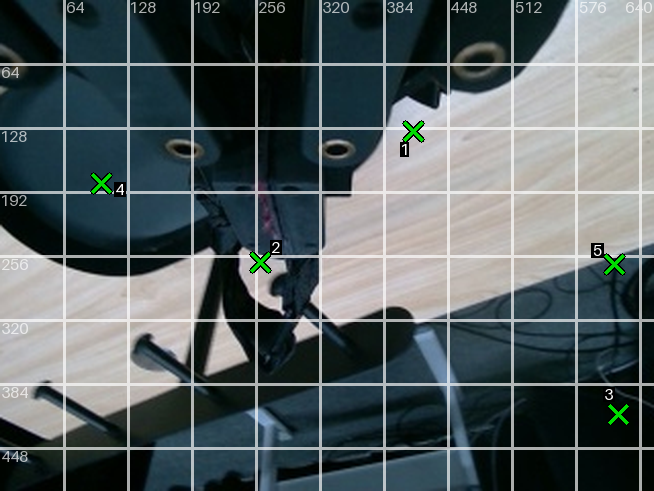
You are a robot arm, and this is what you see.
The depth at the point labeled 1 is 31.0 centimeters.
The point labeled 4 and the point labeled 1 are 23.2 centimeters apart.
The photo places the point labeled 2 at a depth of 38.9 centimeters.
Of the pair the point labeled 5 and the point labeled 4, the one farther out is the point labeled 5.
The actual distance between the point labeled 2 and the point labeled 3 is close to 164.4 centimeters.
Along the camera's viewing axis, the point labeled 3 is 150.9 centimeters out.
